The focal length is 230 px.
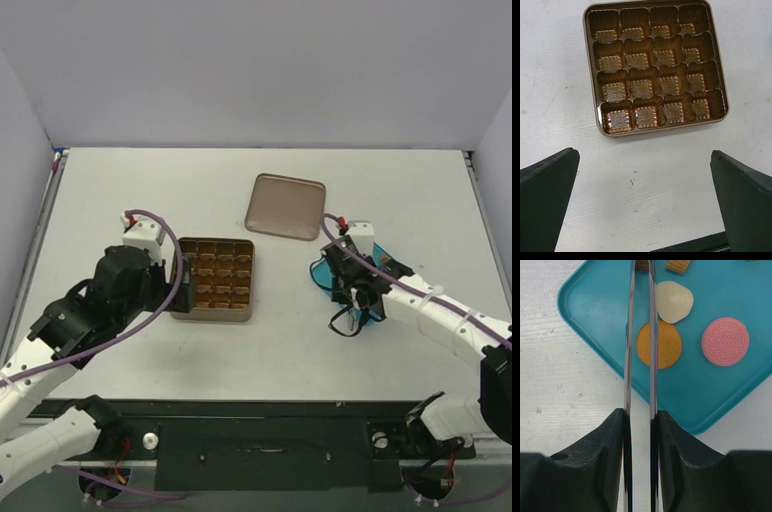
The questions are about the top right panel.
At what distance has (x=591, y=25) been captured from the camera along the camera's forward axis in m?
0.322

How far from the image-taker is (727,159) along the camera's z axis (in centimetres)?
11.9

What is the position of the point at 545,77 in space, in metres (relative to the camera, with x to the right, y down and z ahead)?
(-0.152, -0.074, 0.348)

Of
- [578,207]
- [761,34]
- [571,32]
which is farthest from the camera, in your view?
[761,34]

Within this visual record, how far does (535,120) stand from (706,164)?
0.895 feet

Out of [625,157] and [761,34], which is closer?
[625,157]

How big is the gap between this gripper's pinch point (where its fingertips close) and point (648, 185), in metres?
0.213

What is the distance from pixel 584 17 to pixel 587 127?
15.4 centimetres

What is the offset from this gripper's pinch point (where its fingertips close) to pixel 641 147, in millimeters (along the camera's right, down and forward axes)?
(-5, 15, 204)

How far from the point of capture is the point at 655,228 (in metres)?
0.344

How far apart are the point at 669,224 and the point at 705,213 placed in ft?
0.198

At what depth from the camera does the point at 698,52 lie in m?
0.372

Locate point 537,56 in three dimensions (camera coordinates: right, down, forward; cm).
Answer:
(-16.6, -10.6, 34.9)

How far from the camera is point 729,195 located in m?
0.113

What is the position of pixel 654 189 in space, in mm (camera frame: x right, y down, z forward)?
(13, 98, 349)

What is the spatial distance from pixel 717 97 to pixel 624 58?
0.152 m

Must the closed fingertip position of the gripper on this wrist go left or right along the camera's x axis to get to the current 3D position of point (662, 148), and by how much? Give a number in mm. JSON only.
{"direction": "right", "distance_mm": 28}

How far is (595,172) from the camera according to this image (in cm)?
34.2

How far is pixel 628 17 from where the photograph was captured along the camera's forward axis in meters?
0.329

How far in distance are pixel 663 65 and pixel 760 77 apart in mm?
177

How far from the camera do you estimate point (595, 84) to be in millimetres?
304

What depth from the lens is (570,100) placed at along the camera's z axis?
0.349m

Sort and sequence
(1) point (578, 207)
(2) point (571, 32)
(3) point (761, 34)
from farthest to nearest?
(3) point (761, 34) → (2) point (571, 32) → (1) point (578, 207)

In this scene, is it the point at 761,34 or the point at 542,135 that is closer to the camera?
the point at 542,135

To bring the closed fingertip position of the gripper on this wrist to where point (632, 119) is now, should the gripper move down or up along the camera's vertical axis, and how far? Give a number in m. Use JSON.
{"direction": "up", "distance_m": 0.029}

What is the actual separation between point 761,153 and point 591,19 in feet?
1.104
